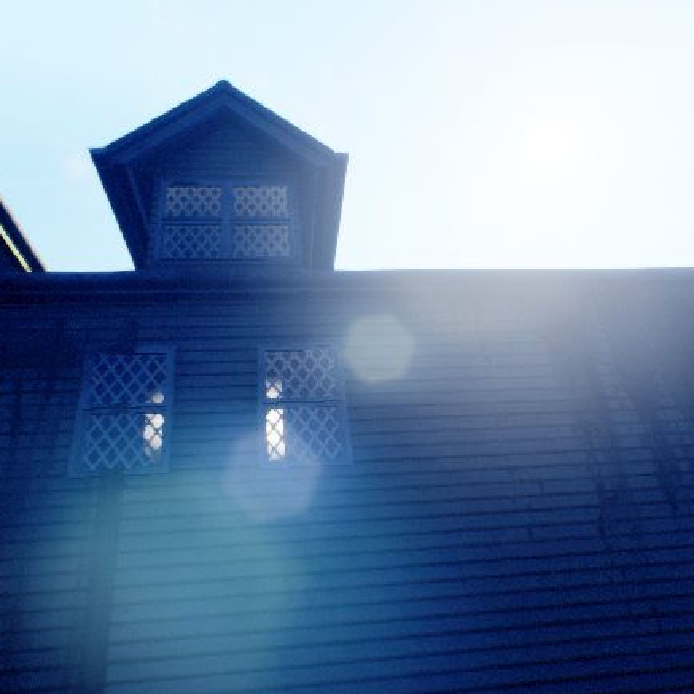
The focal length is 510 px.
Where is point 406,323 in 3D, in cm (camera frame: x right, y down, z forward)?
(77, -27, 672)

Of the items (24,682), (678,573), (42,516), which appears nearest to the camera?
(24,682)

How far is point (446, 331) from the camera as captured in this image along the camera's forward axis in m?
6.72

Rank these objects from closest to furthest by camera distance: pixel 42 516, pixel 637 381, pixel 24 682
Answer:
pixel 24 682 < pixel 42 516 < pixel 637 381

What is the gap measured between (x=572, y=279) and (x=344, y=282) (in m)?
3.01

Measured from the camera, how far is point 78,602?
4597mm

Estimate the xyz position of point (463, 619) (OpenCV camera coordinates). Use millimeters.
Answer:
(1183, 2765, 4904)

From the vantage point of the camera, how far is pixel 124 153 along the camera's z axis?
729 centimetres

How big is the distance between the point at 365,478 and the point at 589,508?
8.43 feet

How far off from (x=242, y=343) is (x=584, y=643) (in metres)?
4.98

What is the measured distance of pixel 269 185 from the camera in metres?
8.01

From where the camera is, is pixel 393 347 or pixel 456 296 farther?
pixel 456 296

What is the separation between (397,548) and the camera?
5204mm

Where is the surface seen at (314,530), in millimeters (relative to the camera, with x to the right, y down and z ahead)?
(-346, 1956, 5199)

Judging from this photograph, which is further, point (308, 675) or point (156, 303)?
point (156, 303)

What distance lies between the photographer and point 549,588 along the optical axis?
5165 mm

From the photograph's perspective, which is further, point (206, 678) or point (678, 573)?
point (678, 573)

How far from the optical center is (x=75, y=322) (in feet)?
20.3

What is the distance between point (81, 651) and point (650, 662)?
5552mm

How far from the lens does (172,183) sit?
25.6ft

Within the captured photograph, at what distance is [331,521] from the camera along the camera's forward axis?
527 centimetres

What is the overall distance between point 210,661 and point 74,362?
12.0 ft

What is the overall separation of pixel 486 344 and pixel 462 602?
10.4 feet
